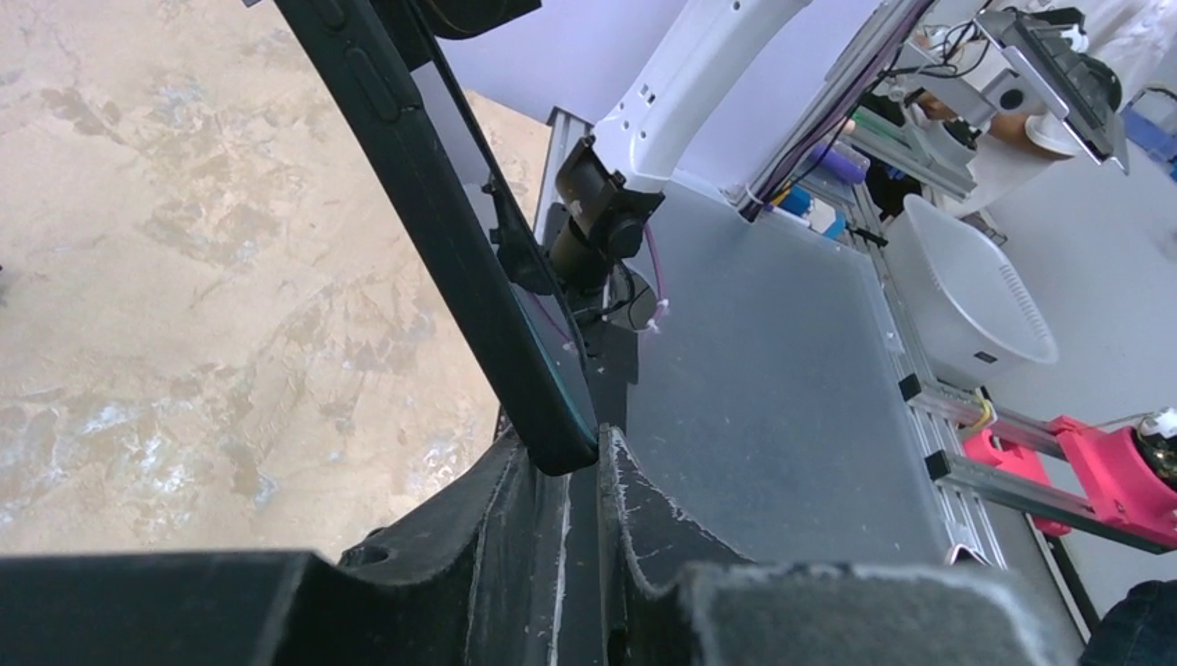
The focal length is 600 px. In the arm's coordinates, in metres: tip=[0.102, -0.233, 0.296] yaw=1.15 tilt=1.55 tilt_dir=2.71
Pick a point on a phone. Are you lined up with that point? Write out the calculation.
Phone: at (369, 45)
Spot straight below the gripper: below the image
Gap right in the image ≈ -0.062 m
Gap up in the image ≈ 0.023 m
Image right, in the arm's axes = (cos(yaw), sin(yaw)) = (cos(1.15), sin(1.15)) = (0.408, 0.913)
Image up, in the arm's axes = (-sin(yaw), cos(yaw)) = (-0.913, 0.408)
Move = gap right × image right + gap up × image up = -0.062 × (0.408, 0.913) + 0.023 × (-0.913, 0.408) = (-0.046, -0.047) m
Target = tip + move = (0.102, -0.233) + (-0.046, -0.047) = (0.056, -0.280) m
Distance to move = √((-0.046)² + (-0.047)²) = 0.066 m
Lined up (within 0.02 m)? 0.066 ≥ 0.02, so no
